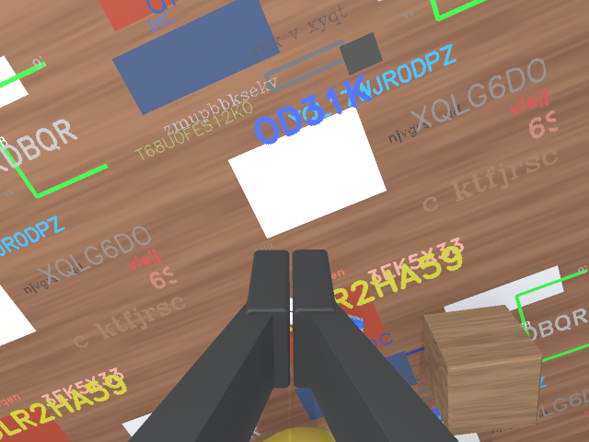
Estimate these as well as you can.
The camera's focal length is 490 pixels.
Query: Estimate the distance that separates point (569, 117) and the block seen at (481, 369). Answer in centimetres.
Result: ~10 cm
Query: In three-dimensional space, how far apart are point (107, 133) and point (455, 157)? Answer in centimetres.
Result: ~13 cm
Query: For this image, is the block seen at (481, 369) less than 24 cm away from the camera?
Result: yep
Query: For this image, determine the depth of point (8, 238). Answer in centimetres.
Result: ~19 cm
